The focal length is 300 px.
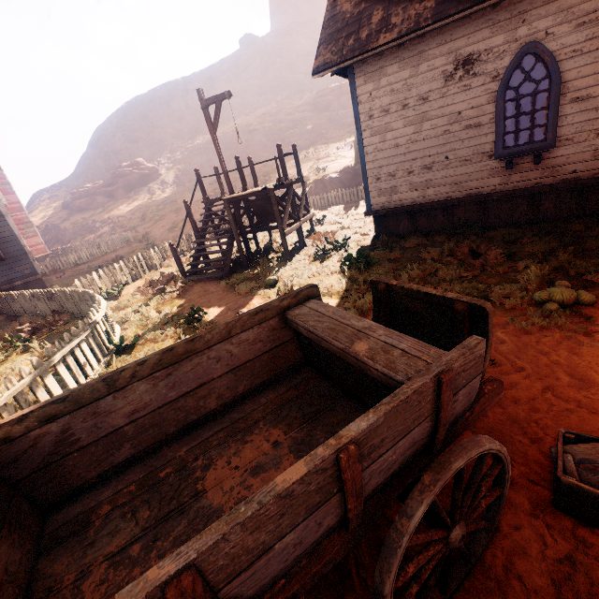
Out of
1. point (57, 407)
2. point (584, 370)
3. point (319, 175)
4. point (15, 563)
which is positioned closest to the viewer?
point (15, 563)

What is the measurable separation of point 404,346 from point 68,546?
2308 millimetres

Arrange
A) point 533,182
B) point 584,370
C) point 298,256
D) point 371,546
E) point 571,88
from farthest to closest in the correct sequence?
point 298,256
point 533,182
point 571,88
point 584,370
point 371,546

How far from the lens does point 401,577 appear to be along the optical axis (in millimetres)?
1521

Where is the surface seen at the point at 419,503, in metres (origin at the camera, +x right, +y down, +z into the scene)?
(0.57, 0.97, 1.43)

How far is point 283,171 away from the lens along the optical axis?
33.2 feet

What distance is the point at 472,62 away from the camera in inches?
278

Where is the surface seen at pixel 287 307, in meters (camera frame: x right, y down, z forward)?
(-0.11, 0.07, 2.76)

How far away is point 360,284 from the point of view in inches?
252

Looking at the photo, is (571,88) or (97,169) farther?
(97,169)

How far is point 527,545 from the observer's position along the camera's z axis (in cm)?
203

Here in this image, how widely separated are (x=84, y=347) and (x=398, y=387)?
5973 mm

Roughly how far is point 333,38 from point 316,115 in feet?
127

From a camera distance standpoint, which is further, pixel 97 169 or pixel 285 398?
pixel 97 169

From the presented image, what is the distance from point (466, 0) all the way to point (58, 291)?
1315cm

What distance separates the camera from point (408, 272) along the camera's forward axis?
647 centimetres

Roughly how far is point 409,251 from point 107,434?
7.82 meters

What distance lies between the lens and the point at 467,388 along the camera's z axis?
5.43ft

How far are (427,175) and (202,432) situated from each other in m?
8.82

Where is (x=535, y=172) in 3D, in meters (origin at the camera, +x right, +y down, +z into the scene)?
(5.84, -3.13, 7.40)

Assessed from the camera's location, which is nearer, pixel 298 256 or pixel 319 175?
pixel 298 256

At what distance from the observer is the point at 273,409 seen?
2.41m

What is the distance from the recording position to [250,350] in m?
2.64
